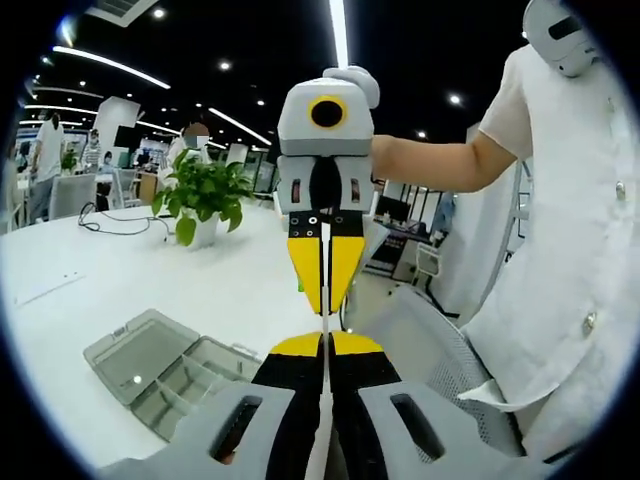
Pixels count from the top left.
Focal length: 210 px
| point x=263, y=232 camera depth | 39.9 inches |
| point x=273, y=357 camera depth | 3.0 inches |
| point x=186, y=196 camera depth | 20.8 inches |
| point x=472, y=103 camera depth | 76.6 inches |
